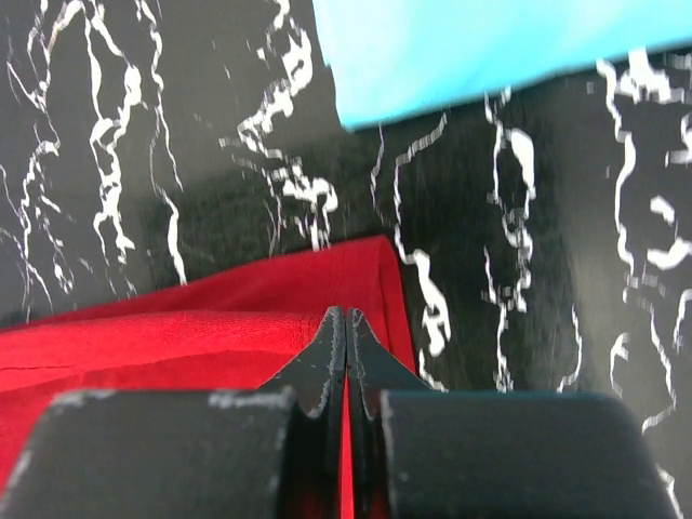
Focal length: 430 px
* **depth order the spot at column 518, row 226 vs the spot at column 38, row 90 - farther:** the spot at column 38, row 90
* **the spot at column 262, row 284 distance from viewpoint:** 23.2 cm
* **camera depth of the spot at column 636, row 362:** 19.5 cm
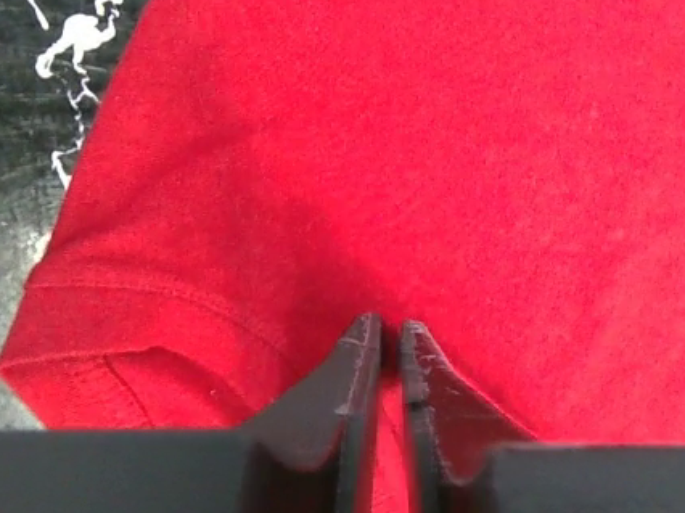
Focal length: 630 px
* **depth order the spot at column 127, row 335 vs the spot at column 359, row 343 - farther:** the spot at column 127, row 335
* **the spot at column 208, row 47 distance from viewpoint:** 17.8 cm
* **camera depth of the spot at column 253, row 198:** 19.0 cm
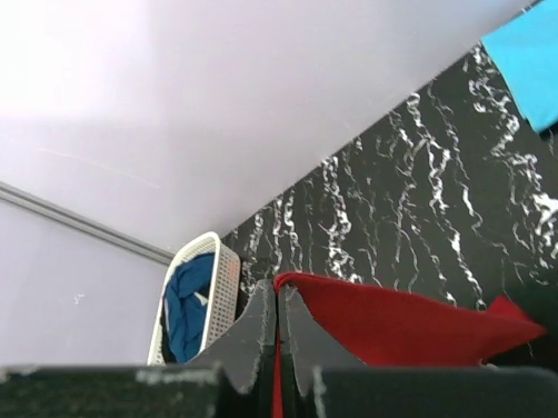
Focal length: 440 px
* **depth order the spot at column 6, row 260 vs the spot at column 250, row 6 - farther:** the spot at column 6, row 260
* **the spot at column 481, row 166 distance from viewpoint:** 64.8 cm
* **camera depth of the spot at column 271, row 126:** 89.1 cm
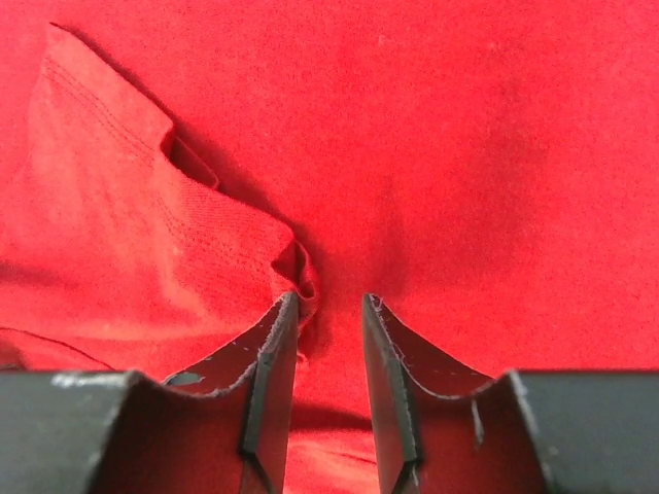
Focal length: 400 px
* **depth order the spot at column 428, row 379 vs the spot at column 134, row 74 - farther:** the spot at column 134, row 74
* **the spot at column 322, row 251 distance from viewpoint:** 15.0 cm
* **camera depth of the spot at column 200, row 131:** 16.2 cm
